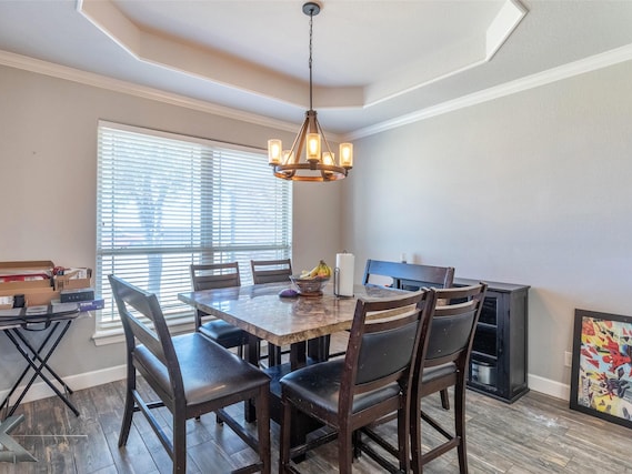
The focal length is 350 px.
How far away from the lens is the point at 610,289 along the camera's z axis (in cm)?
247

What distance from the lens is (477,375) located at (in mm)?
2851

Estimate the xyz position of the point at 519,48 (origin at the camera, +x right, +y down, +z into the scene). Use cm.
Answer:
(143, -133, 242)

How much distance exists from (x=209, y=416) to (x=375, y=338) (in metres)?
1.70

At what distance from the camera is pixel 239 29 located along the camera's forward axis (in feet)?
8.45

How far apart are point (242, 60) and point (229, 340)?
236cm

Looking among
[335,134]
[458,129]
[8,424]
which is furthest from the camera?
[335,134]

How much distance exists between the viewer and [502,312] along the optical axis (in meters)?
2.68

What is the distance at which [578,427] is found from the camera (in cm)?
227

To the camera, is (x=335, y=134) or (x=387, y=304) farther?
(x=335, y=134)

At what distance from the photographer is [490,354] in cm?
282

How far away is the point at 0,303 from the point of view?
92.9 inches

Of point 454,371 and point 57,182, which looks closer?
point 454,371

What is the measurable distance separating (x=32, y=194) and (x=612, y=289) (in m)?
4.35

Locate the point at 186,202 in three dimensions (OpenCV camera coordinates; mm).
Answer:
(-1268, -337, 3463)

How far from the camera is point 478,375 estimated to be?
2.84 m

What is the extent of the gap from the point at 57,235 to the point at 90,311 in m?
0.71

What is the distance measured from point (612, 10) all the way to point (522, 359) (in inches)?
97.4

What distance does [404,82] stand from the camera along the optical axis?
3.17 metres

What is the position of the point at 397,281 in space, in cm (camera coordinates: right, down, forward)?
(79, 43, 336)

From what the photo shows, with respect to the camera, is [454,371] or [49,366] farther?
[49,366]

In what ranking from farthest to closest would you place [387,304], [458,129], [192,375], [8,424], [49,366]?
[458,129] → [49,366] → [8,424] → [192,375] → [387,304]

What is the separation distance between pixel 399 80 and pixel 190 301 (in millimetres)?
2623
